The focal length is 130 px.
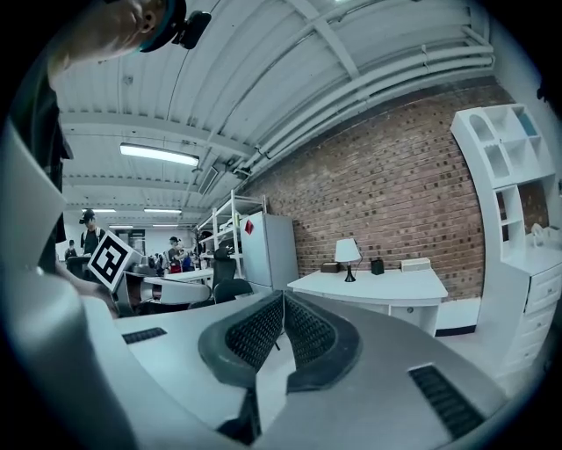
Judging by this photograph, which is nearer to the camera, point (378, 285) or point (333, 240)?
point (378, 285)

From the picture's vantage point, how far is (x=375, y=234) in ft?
3.88

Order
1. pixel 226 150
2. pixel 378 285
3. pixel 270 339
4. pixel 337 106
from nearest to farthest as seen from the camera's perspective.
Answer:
pixel 270 339 → pixel 378 285 → pixel 337 106 → pixel 226 150

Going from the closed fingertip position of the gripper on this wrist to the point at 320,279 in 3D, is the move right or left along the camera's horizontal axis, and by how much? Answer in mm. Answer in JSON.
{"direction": "right", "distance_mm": 363}

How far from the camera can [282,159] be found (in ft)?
7.00

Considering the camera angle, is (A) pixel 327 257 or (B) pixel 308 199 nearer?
(A) pixel 327 257

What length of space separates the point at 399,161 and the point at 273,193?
6.020 feet

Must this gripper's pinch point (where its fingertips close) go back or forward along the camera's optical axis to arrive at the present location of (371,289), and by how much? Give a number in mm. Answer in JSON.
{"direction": "forward", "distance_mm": 671}

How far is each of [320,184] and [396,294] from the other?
1423mm

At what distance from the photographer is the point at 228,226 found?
6.940 feet

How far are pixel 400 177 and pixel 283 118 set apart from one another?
1.75 metres

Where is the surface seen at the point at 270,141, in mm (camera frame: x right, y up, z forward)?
(-181, 1164, 1640)

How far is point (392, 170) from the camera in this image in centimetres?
104.0

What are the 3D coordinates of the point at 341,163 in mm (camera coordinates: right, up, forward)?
(685, 736, 1429)

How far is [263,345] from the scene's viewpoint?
0.07m

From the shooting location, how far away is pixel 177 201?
152.74 inches

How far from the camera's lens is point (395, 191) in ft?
3.40

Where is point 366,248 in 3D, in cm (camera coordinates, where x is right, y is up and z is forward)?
(86.3, -24.1, 124.0)

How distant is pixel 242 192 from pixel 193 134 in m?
1.68

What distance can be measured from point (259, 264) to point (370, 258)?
1216mm

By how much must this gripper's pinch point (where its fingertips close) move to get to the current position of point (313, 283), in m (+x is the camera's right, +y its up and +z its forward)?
(0.284, -0.487, 1.045)

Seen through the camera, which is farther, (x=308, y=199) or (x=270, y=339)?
(x=308, y=199)

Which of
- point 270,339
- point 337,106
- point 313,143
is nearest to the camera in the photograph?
point 270,339

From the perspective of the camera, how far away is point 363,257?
1.26 meters

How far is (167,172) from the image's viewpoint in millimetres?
2325

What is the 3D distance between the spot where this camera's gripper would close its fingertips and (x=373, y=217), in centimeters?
143.3

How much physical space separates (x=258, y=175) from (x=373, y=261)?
2462mm
